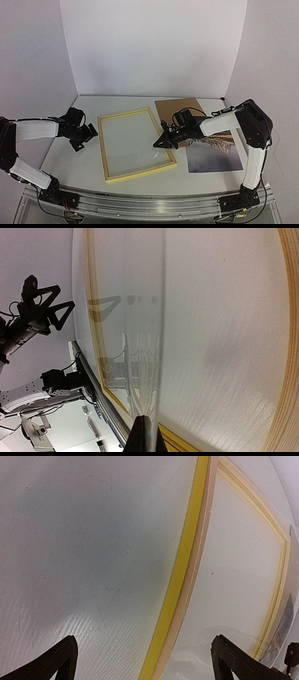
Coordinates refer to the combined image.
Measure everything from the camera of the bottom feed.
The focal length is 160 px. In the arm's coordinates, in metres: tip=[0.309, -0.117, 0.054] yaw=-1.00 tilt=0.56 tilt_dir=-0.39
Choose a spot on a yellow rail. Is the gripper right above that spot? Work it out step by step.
Yellow rail: at (181, 570)
Going straight down, the gripper lands at: (118, 616)
Gap right in the image ≈ 0.066 m
Gap up in the image ≈ 0.037 m
Image right, in the arm's axes = (cos(yaw), sin(yaw)) = (cos(-1.00), sin(-1.00)) = (0.540, -0.841)
Image up, in the arm's axes = (-sin(yaw), cos(yaw)) = (0.841, 0.540)
Move = gap right · image right + gap up · image up = 0.066 · (0.540, -0.841) + 0.037 · (0.841, 0.540) = (0.067, -0.036) m
New position = tip + move = (0.309, -0.117) + (0.067, -0.036) = (0.376, -0.153) m
Length of the move = √(0.067² + (-0.036)²) = 0.076 m
Lined up (within 0.02 m)? 0.076 ≥ 0.02, so no
